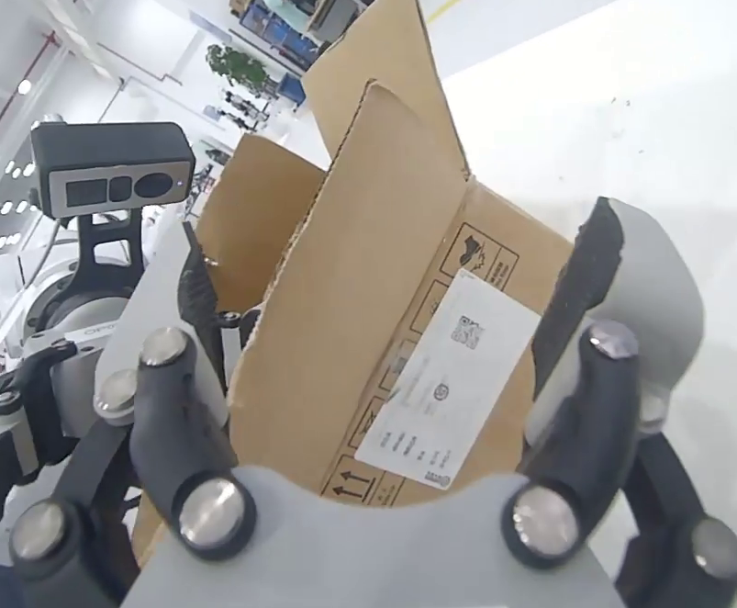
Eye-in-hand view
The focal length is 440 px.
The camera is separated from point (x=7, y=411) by 17.9 cm.
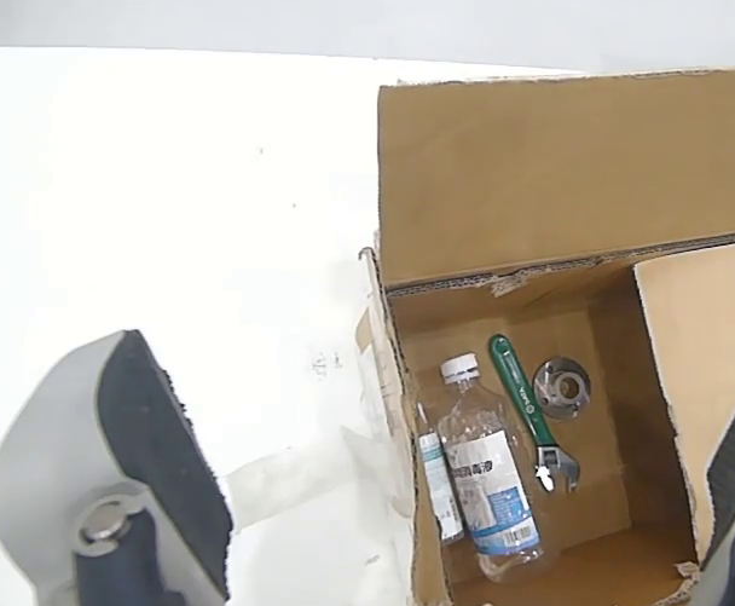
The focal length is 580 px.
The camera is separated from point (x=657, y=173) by 33.3 cm.
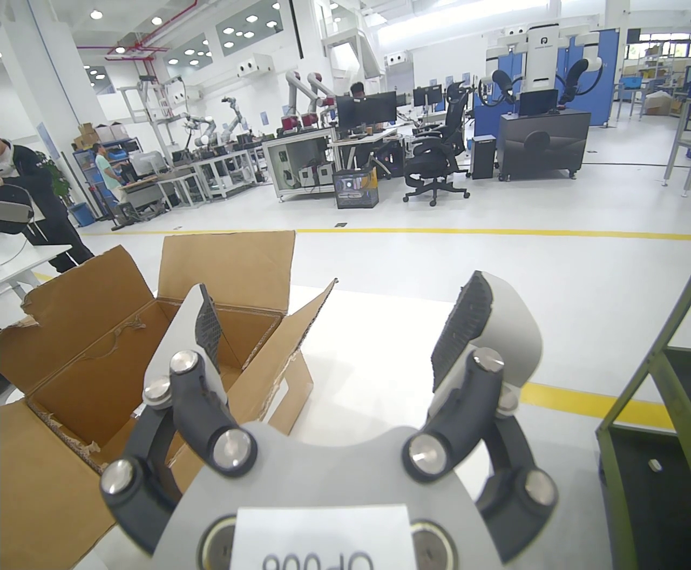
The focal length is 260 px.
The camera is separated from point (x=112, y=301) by 42.1 cm.
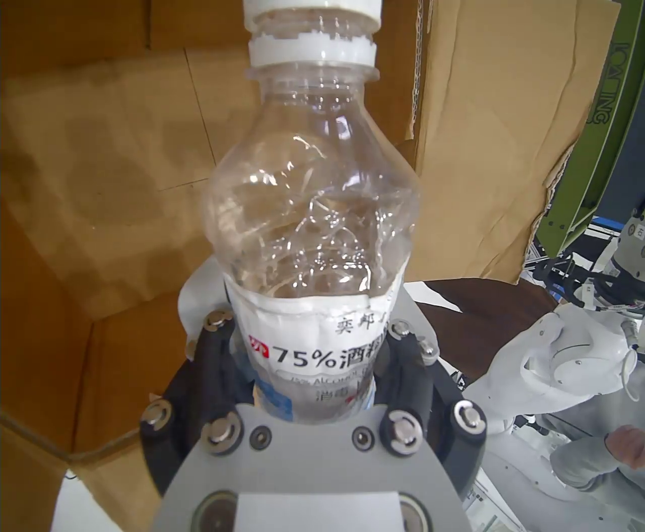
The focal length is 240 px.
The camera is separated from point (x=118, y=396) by 16.8 cm.
